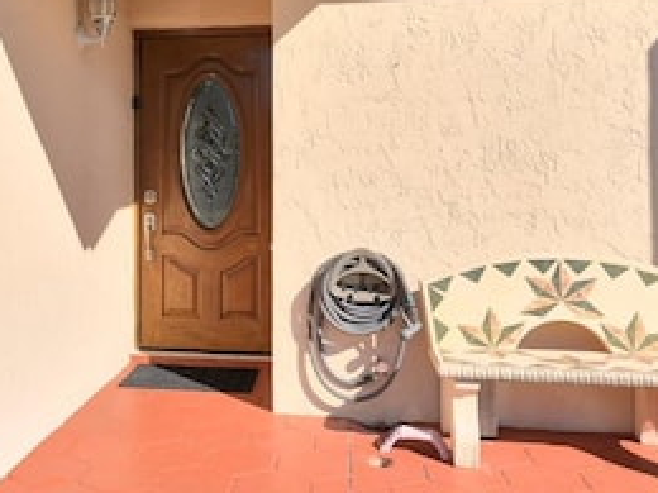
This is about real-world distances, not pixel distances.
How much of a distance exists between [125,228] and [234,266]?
1040 millimetres

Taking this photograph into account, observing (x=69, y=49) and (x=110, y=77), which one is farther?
(x=110, y=77)

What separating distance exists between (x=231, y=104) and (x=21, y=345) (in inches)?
120

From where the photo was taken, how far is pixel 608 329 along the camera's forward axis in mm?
4862

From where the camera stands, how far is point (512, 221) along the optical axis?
5041 millimetres

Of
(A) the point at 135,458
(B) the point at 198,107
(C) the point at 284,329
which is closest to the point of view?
(A) the point at 135,458

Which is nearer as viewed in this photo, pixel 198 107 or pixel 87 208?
pixel 87 208

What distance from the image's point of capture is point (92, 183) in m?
5.43

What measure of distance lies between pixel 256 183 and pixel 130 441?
104 inches

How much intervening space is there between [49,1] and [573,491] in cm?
422

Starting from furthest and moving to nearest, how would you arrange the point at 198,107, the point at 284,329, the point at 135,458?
the point at 198,107, the point at 284,329, the point at 135,458

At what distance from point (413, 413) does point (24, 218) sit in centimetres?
290

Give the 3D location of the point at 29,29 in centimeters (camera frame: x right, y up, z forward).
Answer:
(-182, 132, 407)

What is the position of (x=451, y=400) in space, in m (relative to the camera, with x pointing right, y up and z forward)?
(0.69, -0.91, 4.67)

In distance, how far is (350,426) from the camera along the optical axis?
16.7 ft

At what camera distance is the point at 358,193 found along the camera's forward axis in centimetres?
505

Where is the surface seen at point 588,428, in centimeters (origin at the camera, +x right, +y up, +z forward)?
(162, -115, 521)

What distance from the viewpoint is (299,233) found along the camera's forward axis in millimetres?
5078

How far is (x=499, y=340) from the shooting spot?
4.85 m

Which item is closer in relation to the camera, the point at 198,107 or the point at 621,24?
the point at 621,24

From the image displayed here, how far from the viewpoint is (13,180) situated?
156 inches

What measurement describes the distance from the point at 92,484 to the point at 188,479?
0.54m

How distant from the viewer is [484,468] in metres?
4.51
